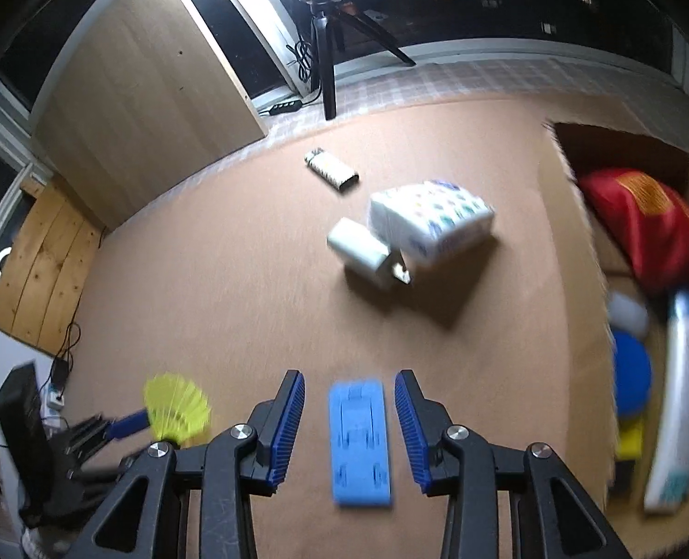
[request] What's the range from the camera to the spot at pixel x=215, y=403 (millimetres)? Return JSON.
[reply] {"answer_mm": 210}
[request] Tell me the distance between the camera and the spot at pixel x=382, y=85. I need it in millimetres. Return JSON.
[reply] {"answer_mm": 358}
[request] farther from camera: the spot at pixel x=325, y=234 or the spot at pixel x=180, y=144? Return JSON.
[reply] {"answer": "spot at pixel x=180, y=144"}
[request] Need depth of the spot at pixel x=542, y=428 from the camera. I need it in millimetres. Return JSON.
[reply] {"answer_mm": 118}
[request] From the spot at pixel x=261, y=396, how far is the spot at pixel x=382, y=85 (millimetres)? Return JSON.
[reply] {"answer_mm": 432}
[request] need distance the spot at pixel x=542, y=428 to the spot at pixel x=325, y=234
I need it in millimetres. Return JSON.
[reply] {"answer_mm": 220}
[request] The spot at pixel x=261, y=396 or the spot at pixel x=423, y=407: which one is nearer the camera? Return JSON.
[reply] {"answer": "spot at pixel x=423, y=407"}
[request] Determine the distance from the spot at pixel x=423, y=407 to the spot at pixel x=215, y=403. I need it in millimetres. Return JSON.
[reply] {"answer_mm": 196}
